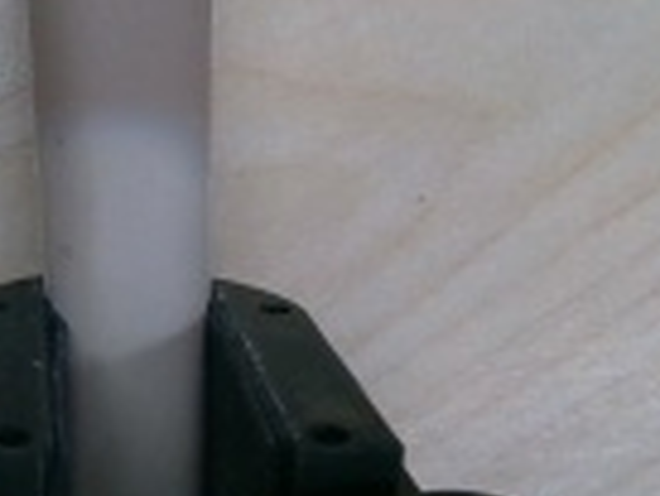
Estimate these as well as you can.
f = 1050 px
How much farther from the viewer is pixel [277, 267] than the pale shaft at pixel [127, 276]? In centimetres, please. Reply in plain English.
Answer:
The depth gap between the pale shaft at pixel [127, 276] and the farther pixel [277, 267] is 2.7 centimeters.
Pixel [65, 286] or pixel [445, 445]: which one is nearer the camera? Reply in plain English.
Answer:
When pixel [65, 286] and pixel [445, 445] are compared by distance to the camera, the closer is pixel [65, 286].
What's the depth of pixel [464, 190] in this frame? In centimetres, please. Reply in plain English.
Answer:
The camera is separated from pixel [464, 190] by 12.2 centimeters.
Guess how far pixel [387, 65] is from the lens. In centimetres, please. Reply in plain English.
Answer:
Pixel [387, 65] is at a depth of 12.1 centimeters.
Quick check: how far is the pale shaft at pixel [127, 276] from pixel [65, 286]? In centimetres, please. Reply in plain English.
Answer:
Straight-line distance, the pale shaft at pixel [127, 276] to pixel [65, 286]: 0.6 centimeters.
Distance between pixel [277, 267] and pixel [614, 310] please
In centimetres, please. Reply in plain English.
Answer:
The straight-line distance between pixel [277, 267] and pixel [614, 310] is 3.8 centimeters.
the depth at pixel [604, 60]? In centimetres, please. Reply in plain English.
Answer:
Relative to the camera, pixel [604, 60] sits at a depth of 12.8 centimeters.
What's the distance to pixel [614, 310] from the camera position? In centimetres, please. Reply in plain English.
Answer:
The scene depth at pixel [614, 310] is 12.6 centimeters.
